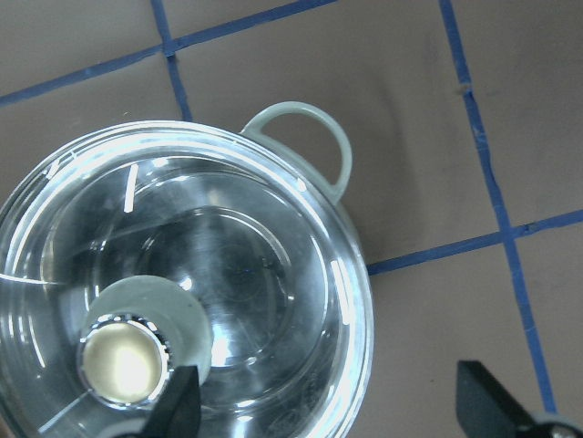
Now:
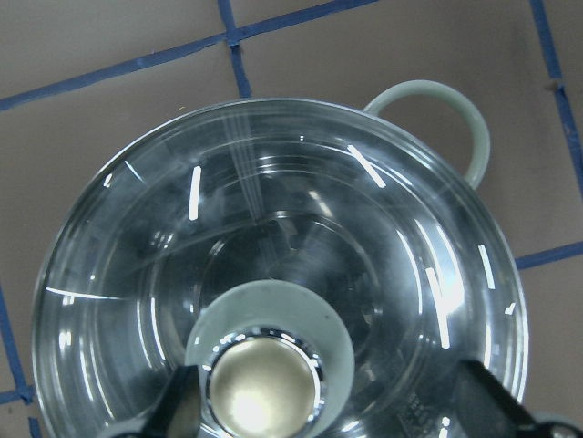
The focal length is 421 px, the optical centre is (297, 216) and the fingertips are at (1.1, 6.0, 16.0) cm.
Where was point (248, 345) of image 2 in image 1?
[112, 327]
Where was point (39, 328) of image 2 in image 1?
out of view
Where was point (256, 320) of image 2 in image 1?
[126, 308]
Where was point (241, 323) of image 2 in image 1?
[116, 309]
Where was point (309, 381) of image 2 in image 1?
[157, 359]
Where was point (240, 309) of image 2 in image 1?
[120, 298]
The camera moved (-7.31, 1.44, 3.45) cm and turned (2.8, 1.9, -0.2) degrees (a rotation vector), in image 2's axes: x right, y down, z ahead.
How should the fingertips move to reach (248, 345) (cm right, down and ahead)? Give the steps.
Match in image 1: (112, 327)
Lens distortion: small
Without the rotation = (112, 327) rotated by (-2.8, -1.9, 0.2) degrees = (92, 351)
Parallax in x = 92 - 248 = -156 px
Pixels from centre = 92 - 297 = -205 px
Depth = (focal length · move right - pixels from centre · move ahead) / parallax = (421 · (-7.31) - (-205) · 3.45) / (-156) = (-3077.51 - (-707.25)) / (-156) = -2370.26 / (-156) = 15.2 cm
Right of the camera = (x - centre x) · depth / focal length = (248 - 297) · 15.2 / 421 = -1.8 cm
Down from the camera = (y - centre y) · depth / focal length = (345 - 216) · 15.2 / 421 = 4.7 cm
Offset = (right, down, depth) - fingertips = (-1.8, 4.7, 15.2) - (1.1, 6.0, 16.0) = (-2.9, -1.3, -0.8) cm
Is that point where the fingertips would close? maybe
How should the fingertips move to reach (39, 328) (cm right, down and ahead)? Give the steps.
Match in image 1: out of view, so can't triangulate
Depth by eye ≈ 20.9 cm
Right of the camera = (x - centre x) · depth / focal length = (39 - 297) · 20.9 / 421 = -12.8 cm
Down from the camera = (y - centre y) · depth / focal length = (328 - 216) · 20.9 / 421 = 5.6 cm
Offset = (right, down, depth) - fingertips = (-12.8, 5.6, 20.9) - (1.1, 6.0, 16.0) = (-13.9, -0.4, 4.9) cm
Is that point where the fingertips would close? no
